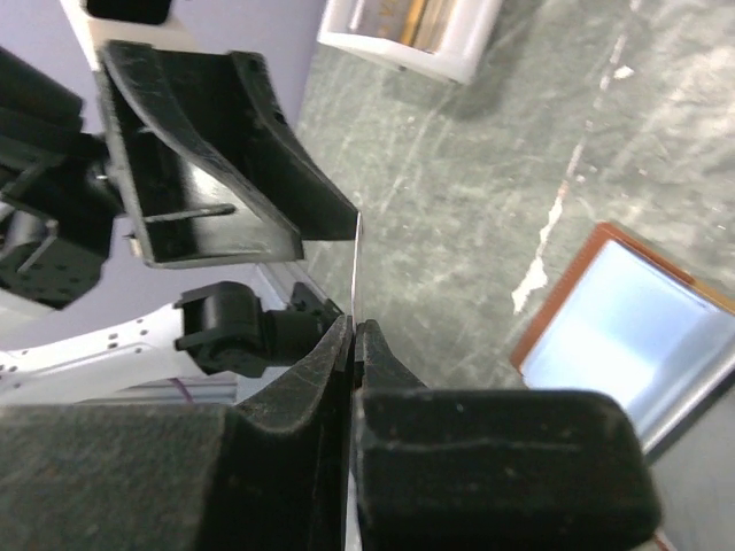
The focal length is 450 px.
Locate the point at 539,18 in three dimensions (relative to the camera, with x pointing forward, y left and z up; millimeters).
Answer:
(302, -110, 171)

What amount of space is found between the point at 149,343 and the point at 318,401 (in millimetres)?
381

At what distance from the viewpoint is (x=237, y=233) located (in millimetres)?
193

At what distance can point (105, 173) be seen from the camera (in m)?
0.25

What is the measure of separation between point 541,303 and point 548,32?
0.584ft

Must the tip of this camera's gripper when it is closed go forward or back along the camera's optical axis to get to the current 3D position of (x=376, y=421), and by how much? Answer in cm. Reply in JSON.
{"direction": "back", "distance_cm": 11.7}

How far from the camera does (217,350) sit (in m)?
0.42

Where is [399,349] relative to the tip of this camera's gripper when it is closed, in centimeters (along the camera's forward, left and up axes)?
(25.0, -2.3, -5.1)

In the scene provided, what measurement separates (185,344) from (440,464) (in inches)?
16.60

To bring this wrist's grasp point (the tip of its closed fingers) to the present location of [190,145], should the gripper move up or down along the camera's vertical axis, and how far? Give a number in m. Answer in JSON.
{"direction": "up", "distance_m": 0.070}

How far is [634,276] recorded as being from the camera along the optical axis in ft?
0.71

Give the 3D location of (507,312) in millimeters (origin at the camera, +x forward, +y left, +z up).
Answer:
(299, -87, -27)

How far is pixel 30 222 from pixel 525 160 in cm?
31.4

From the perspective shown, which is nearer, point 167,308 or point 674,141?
point 674,141

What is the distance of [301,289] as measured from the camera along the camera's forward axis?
0.58m

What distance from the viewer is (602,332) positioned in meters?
0.23

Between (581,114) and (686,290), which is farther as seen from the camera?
(581,114)

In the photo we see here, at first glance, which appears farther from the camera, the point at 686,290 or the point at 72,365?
the point at 72,365

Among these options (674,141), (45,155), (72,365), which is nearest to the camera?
(674,141)

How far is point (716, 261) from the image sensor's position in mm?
199

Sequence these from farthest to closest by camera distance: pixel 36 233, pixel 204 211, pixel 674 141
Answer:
1. pixel 36 233
2. pixel 674 141
3. pixel 204 211

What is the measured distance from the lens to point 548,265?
0.902 ft

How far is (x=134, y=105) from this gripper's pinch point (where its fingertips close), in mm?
134

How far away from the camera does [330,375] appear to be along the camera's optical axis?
94 mm

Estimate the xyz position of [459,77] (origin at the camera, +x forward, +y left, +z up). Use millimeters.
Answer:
(320, -60, 139)

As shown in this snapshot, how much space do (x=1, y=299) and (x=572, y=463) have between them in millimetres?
381

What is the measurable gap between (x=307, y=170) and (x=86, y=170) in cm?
14.4
